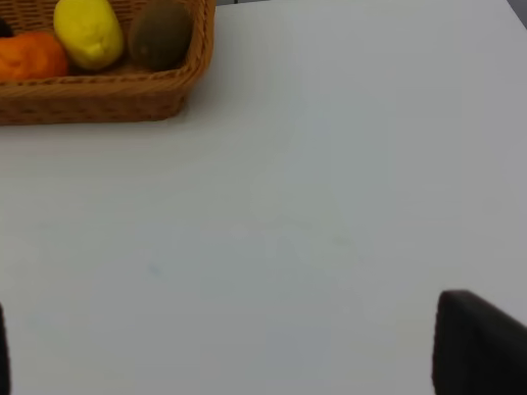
Is the tan basket at [48, 91] on the left or right of the gripper as seen in the photo?
(A) left
(B) right
Answer:
(A) left
If the hand keeps moving straight where it points, how far until the fingertips are level with the tan basket at [48, 91]?
(A) 0.19 m
(B) 0.38 m
Answer:
(B) 0.38 m
